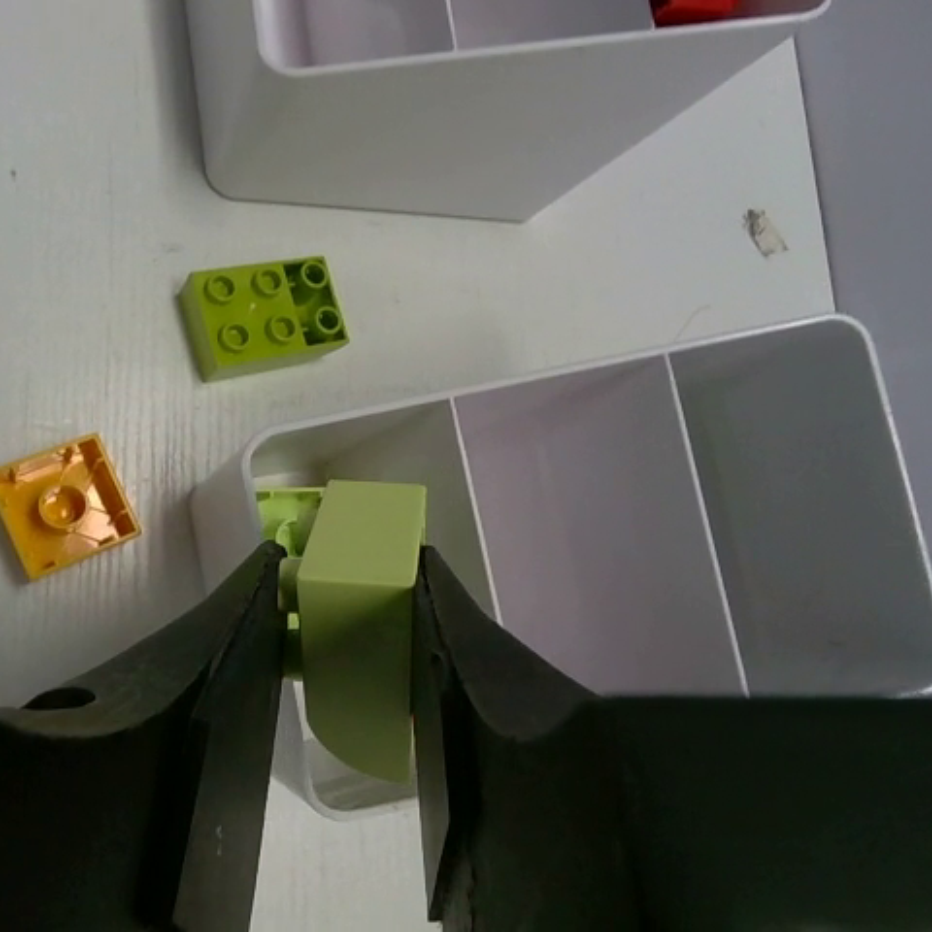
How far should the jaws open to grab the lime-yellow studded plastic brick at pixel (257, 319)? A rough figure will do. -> 3 cm
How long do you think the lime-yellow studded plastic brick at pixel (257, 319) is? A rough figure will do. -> 5 cm
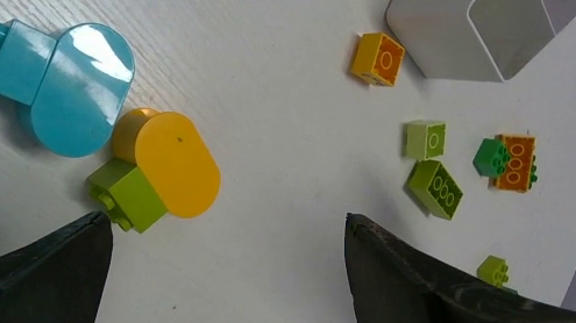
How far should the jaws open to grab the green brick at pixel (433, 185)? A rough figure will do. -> 4 cm
